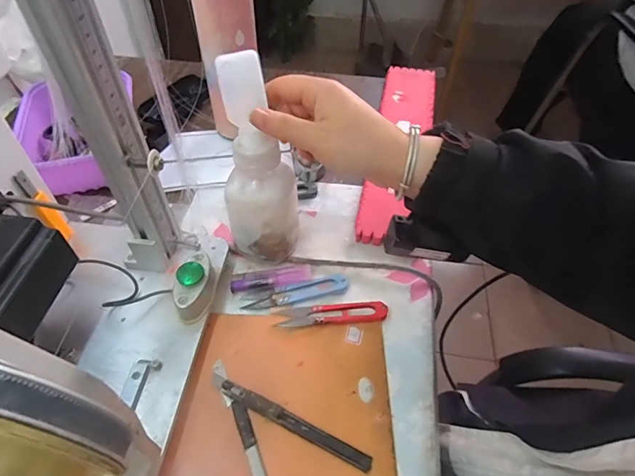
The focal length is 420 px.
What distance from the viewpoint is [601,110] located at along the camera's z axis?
1051 millimetres

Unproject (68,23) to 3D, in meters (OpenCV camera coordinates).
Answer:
(-0.137, -0.118, 0.226)

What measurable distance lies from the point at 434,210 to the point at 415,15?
187.6cm

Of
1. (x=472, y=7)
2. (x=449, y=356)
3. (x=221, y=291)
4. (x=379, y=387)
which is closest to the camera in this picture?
(x=379, y=387)

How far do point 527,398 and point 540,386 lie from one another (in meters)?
0.03

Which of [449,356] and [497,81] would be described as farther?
[497,81]

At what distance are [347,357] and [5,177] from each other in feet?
1.07

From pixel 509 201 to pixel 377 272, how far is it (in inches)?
5.84

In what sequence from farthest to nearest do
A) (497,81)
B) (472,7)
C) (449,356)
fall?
(497,81), (472,7), (449,356)

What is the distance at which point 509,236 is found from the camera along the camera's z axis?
1.044ft

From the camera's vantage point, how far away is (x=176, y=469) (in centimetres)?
30.4

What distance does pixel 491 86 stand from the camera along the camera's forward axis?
207.5 centimetres

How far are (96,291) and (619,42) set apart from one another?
1.19 m

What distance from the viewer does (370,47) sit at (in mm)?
1881

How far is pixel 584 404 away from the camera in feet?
1.35

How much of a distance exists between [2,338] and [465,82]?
2.23 m

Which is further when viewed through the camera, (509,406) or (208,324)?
(509,406)

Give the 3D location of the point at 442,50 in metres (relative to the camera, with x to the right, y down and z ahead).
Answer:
(0.561, -0.846, 1.920)

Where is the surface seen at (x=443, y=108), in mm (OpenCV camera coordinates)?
(641, -662, 2182)

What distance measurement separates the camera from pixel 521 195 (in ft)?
1.01

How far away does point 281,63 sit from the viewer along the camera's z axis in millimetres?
1862

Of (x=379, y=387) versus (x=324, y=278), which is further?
(x=324, y=278)

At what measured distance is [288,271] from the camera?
41.1 centimetres
